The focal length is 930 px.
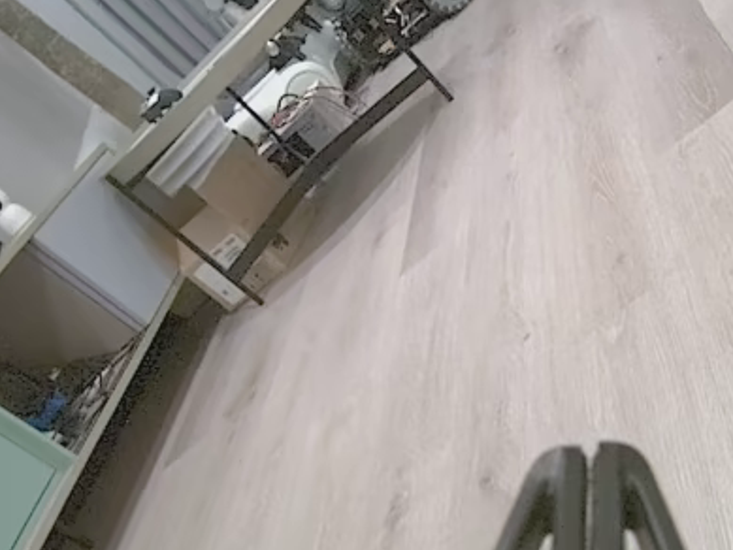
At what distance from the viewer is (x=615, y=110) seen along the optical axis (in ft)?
5.08

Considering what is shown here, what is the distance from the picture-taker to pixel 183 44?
3688mm

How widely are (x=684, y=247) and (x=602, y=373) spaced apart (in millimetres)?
187

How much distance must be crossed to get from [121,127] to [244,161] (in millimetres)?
725

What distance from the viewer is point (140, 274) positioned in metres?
2.47

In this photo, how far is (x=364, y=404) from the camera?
152.2cm

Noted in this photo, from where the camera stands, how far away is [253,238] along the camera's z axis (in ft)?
8.16

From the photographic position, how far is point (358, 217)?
91.75 inches

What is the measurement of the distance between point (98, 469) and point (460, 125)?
1.25 meters

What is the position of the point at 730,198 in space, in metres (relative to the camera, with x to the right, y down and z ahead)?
(0.431, -0.093, 1.073)

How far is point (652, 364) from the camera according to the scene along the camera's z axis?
971 millimetres

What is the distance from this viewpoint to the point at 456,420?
4.071 feet

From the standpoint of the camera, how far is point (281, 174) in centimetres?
266.7

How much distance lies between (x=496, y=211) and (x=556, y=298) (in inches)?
16.39

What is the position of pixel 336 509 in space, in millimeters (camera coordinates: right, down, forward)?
(-38, 329, 1347)

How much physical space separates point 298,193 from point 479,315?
4.272ft

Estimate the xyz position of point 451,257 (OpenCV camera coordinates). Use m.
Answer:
(0.151, -0.029, 1.667)
